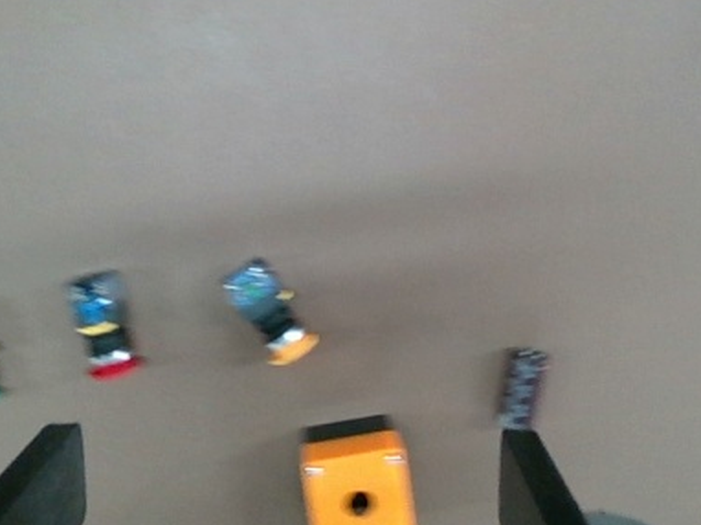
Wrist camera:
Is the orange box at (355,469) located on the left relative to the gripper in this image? No.
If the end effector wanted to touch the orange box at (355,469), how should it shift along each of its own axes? 2.1 centimetres to the right, 19.1 centimetres down, 34.6 centimetres forward.
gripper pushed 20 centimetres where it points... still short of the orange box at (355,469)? Yes.
